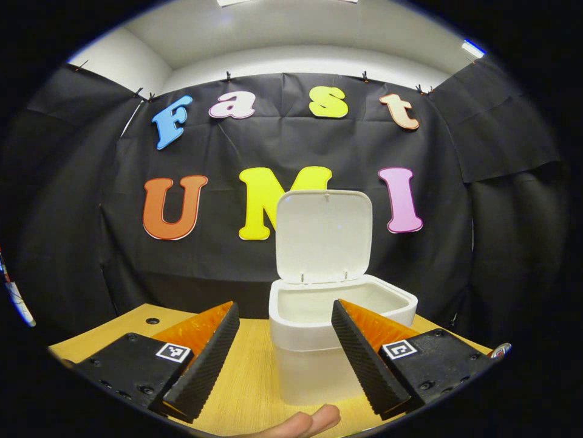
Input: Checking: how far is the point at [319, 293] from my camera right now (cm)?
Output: 32.9 cm.
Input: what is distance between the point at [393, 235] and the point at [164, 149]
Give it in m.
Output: 1.039 m.
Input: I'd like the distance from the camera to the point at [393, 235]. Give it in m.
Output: 0.687 m.
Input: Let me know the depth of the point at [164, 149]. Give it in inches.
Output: 26.1 in.
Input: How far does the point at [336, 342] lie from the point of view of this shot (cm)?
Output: 16.2 cm.
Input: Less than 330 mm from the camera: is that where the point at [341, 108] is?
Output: Nope.
